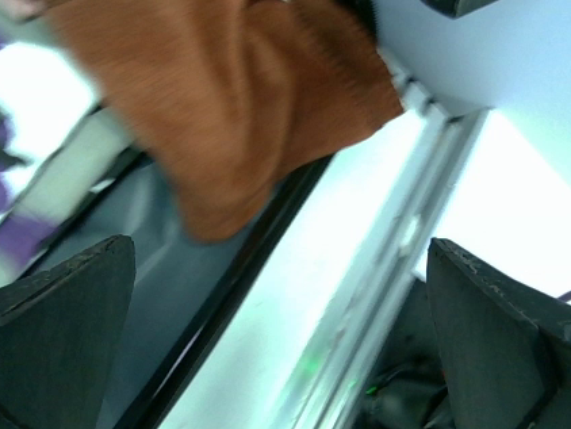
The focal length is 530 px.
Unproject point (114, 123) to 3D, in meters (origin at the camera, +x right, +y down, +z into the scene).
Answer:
(-0.080, -0.043, 0.248)

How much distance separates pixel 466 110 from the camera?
1.692ft

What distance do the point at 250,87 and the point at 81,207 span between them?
3.86 inches

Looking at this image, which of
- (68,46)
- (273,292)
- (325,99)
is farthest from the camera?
(273,292)

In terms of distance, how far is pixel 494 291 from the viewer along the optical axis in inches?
3.92

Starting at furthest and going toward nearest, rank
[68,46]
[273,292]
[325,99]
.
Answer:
[273,292] > [325,99] > [68,46]

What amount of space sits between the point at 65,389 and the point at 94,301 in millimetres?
20

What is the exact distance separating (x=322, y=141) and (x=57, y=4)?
0.132m

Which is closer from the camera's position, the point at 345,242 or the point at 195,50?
the point at 195,50

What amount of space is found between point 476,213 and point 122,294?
402 mm

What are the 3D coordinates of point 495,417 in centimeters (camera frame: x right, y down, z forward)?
(3.8, 3.6, 9.6)

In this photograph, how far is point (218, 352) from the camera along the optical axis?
357mm

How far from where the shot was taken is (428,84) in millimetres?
510

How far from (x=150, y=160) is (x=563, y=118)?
1.263 ft

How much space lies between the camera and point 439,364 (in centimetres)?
41.7

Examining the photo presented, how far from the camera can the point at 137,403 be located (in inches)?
8.79

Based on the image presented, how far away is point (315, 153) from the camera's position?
266 mm

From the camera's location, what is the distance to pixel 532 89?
464 millimetres

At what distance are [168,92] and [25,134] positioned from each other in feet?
0.206

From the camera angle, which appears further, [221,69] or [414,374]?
[414,374]

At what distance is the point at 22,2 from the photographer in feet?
0.736

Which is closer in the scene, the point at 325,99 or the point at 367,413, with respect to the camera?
the point at 325,99

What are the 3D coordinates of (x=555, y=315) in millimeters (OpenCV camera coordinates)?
(45, 17, 88)
